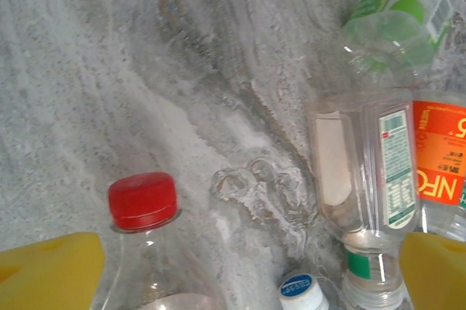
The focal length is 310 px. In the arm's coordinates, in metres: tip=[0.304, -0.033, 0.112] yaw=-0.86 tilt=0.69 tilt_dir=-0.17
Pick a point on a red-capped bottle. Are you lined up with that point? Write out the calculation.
Red-capped bottle: pixel (139, 200)
Spot straight below the gripper: (183, 206)
Gap right in the picture ~ -0.021 m
Gap up in the picture ~ 0.006 m
Picture right, in the arm's axes = (cos(yaw), sin(yaw)) = (cos(-0.86), sin(-0.86)) = (0.652, -0.758)
Picture up, in the arm's axes = (-sin(yaw), cos(yaw)) = (0.758, 0.652)
Move = gap right * picture right + gap up * picture up = -0.021 * (0.652, -0.758) + 0.006 * (0.758, 0.652) = (-0.009, 0.020) m
Goal = tip + move = (0.304, -0.033) + (-0.009, 0.020) = (0.295, -0.013) m
Distance to move = sqrt((-0.009)**2 + 0.020**2) = 0.022 m
Lined up (within 0.02 m)? 0.022 >= 0.02, so no
